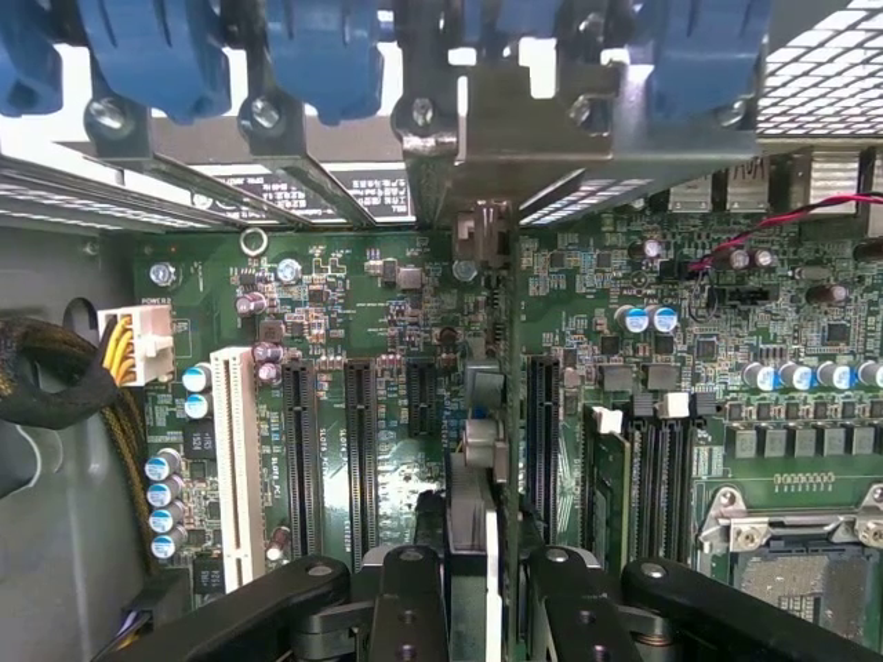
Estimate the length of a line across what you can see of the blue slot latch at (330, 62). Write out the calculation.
True size ~ 1.2 cm
Edge pixels: (272, 62), (381, 62)
Apparent size = 381 - 272 = 109 px
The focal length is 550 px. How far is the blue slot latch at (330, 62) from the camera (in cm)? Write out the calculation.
Depth = focal length * true size / apparent size = 550 * 1.2 / 109 = 6.1 cm
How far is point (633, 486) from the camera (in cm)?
19.0
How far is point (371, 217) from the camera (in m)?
0.160
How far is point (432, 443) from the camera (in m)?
0.188
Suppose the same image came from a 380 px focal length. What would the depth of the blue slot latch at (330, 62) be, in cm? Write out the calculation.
Depth = focal length * true size / apparent size = 380 * 1.2 / 109 = 4.2 cm
